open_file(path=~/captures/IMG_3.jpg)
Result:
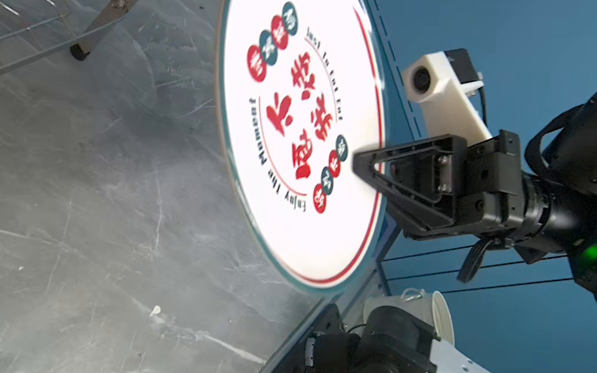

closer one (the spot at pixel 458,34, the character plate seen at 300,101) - The character plate seen at 300,101
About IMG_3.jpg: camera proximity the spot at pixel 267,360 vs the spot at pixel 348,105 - The spot at pixel 348,105
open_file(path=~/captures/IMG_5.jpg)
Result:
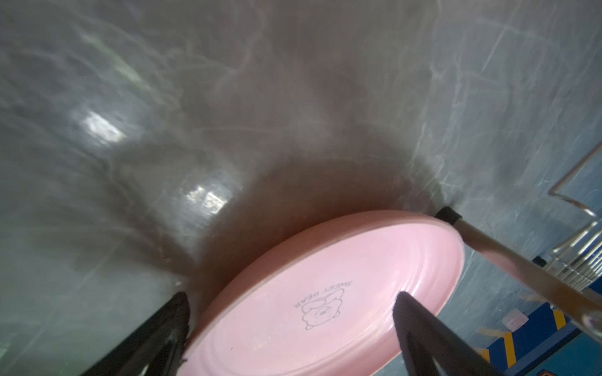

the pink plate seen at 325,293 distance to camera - 143 millimeters
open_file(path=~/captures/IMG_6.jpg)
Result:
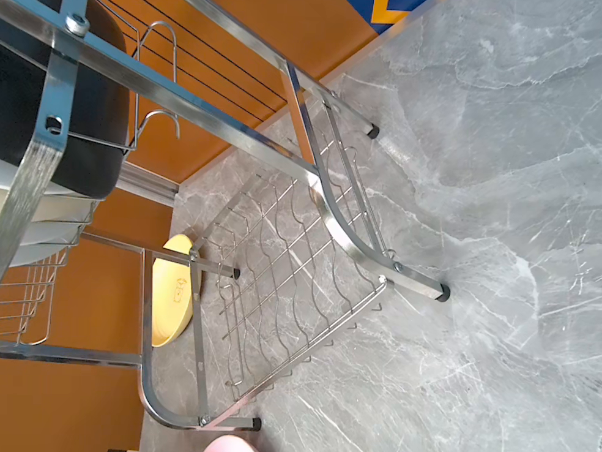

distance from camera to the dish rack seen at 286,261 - 592 millimeters
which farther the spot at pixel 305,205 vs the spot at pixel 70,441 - The spot at pixel 70,441
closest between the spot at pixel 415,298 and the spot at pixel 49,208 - The spot at pixel 49,208
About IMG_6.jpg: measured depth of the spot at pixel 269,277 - 613 millimeters
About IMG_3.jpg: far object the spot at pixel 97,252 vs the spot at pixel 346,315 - The spot at pixel 346,315
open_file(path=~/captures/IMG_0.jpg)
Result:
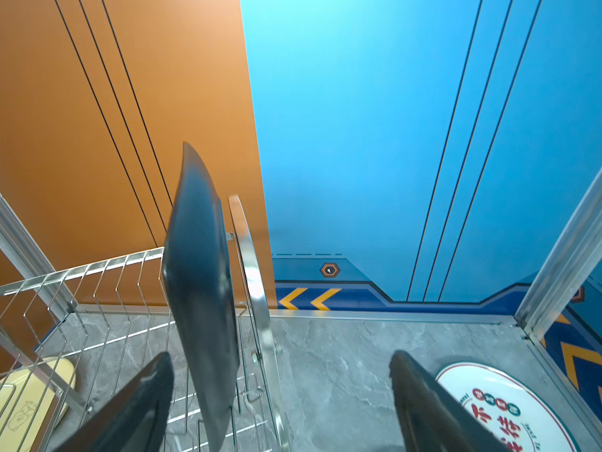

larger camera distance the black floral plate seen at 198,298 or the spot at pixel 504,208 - The spot at pixel 504,208
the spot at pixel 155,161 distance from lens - 468 millimeters
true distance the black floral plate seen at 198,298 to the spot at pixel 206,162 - 404 millimeters
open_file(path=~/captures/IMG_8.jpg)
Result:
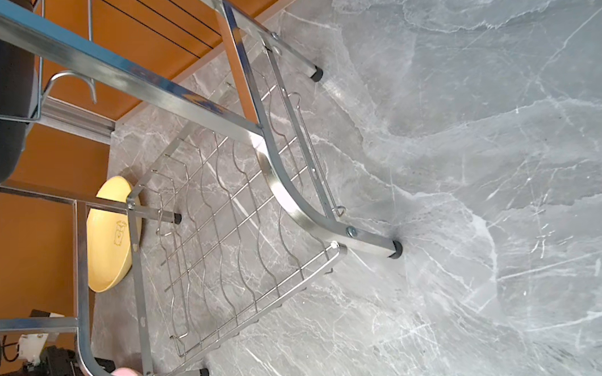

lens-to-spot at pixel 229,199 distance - 540 millimeters
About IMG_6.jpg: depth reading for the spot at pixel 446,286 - 385 millimeters
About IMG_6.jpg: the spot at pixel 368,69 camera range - 578 millimeters
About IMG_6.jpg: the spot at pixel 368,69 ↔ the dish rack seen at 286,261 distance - 273 millimeters
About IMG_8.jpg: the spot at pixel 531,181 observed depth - 294 millimeters
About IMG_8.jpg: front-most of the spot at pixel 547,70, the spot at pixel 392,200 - The spot at pixel 547,70
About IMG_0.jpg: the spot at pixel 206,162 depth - 468 millimeters
